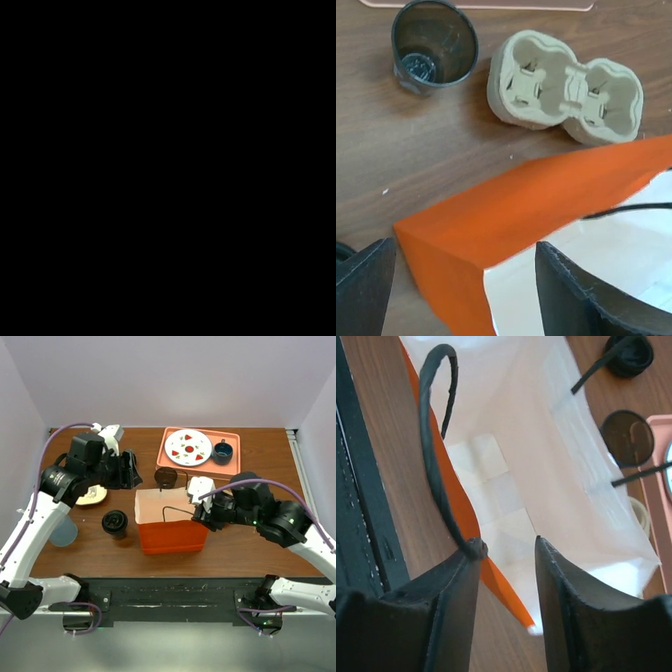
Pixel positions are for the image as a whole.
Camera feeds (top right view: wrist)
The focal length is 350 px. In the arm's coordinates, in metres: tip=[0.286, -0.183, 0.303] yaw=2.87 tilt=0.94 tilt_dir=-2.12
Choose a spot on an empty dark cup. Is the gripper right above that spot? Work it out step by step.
Empty dark cup: pixel (434, 44)
Going straight down, the gripper lands at: (386, 218)
Error right in the image ≈ 0.050 m
Error up in the image ≈ 0.206 m
Image right, in the arm's axes = (cos(yaw), sin(yaw)) = (cos(2.87), sin(2.87)) = (-0.963, 0.268)
Image up, in the arm's axes = (-sin(yaw), cos(yaw)) = (-0.268, -0.963)
Move = error right * image right + error up * image up = 0.050 * (-0.963, 0.268) + 0.206 * (-0.268, -0.963) = (-0.103, -0.185) m
Goal = tip + move = (0.286, -0.183) + (-0.103, -0.185) = (0.183, -0.368) m
Distance to move = sqrt((-0.103)^2 + (-0.185)^2) = 0.212 m
Lined up (within 0.02 m)? 0.212 >= 0.02, so no
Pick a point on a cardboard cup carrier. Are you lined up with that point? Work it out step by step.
Cardboard cup carrier: pixel (567, 94)
Going straight down, the gripper lands at: (386, 218)
Error right in the image ≈ 0.207 m
Error up in the image ≈ 0.153 m
Image right, in the arm's axes = (cos(yaw), sin(yaw)) = (cos(2.87), sin(2.87)) = (-0.963, 0.268)
Image up, in the arm's axes = (-sin(yaw), cos(yaw)) = (-0.268, -0.963)
Move = error right * image right + error up * image up = 0.207 * (-0.963, 0.268) + 0.153 * (-0.268, -0.963) = (-0.240, -0.092) m
Goal = tip + move = (0.286, -0.183) + (-0.240, -0.092) = (0.046, -0.275) m
Distance to move = sqrt((-0.240)^2 + (-0.092)^2) = 0.257 m
Lined up (within 0.02 m)? 0.257 >= 0.02, so no
